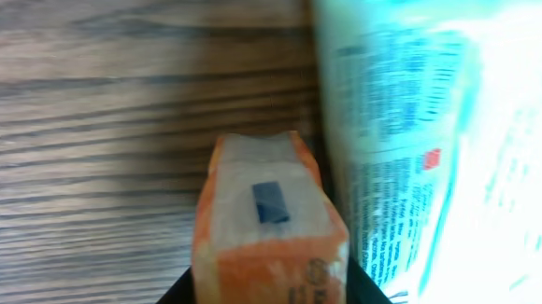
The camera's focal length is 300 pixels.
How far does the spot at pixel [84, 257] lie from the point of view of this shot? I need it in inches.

Depth: 4.2 in.

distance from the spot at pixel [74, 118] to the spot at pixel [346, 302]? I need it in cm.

Somewhere around 8.7 cm.

